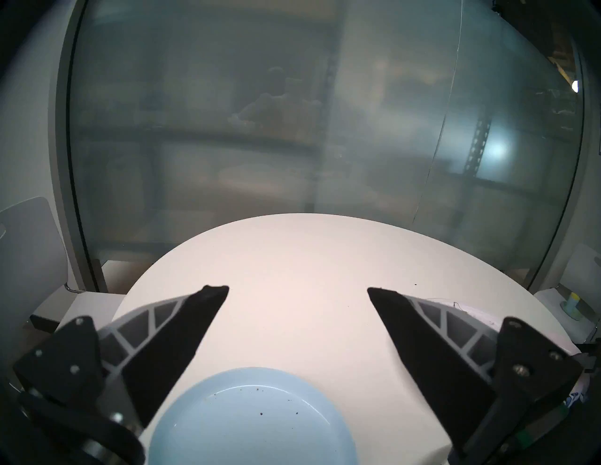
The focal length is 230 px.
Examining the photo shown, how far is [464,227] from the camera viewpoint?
105.2 centimetres

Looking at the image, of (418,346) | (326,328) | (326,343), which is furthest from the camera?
(326,328)

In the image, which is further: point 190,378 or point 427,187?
point 427,187

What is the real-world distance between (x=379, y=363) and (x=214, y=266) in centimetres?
32.3

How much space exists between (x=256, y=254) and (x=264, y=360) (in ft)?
0.835

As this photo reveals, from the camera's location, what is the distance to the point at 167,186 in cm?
77.8

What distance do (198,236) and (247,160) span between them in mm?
371

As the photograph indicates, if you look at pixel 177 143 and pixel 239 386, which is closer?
pixel 239 386

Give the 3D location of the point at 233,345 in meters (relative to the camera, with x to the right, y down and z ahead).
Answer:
(-0.084, 0.148, 0.282)

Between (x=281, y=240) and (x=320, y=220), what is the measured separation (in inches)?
8.15

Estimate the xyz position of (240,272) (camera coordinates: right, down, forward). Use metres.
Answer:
(-0.110, 0.079, 0.425)

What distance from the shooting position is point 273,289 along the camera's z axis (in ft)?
1.304

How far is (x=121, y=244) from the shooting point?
2.754ft

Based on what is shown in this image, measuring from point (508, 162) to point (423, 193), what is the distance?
50.8 cm

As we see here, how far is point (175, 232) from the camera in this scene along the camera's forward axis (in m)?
0.855

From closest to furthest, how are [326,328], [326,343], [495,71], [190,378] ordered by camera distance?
[190,378] < [326,343] < [326,328] < [495,71]

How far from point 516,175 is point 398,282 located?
1095 mm

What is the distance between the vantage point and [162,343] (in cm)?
6.8

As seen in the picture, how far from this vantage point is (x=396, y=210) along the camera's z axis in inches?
37.49

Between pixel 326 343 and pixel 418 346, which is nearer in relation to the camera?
pixel 418 346

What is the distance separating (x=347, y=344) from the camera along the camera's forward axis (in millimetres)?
312

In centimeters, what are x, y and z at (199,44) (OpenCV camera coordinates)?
(-30.6, -57.5, 60.7)

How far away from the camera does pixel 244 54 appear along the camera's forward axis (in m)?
0.641
